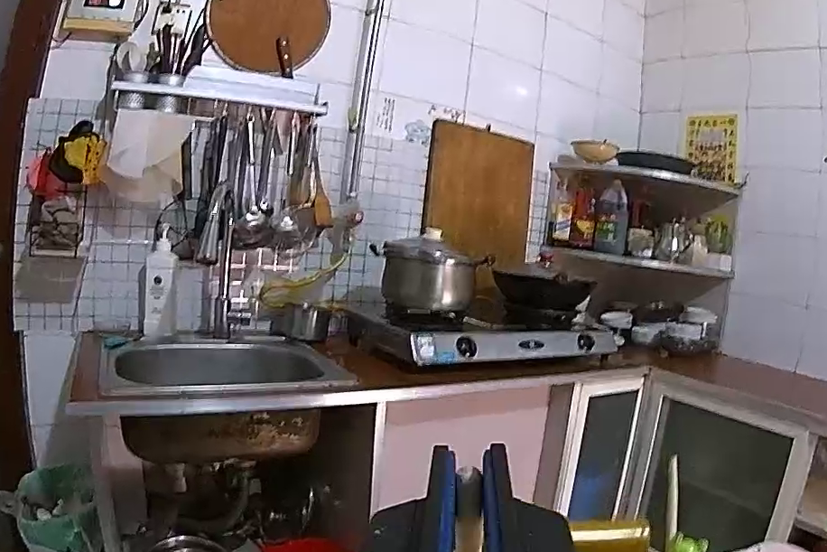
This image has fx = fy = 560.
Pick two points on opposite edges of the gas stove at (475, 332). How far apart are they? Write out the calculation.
Real size ≈ 76.0 cm
Opposite edges: (348, 332), (611, 332)
Size in the image = 611 − 348 = 263 px
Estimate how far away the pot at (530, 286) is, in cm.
163.8
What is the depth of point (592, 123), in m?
2.14
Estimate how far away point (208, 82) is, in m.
1.22
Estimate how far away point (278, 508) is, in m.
1.41
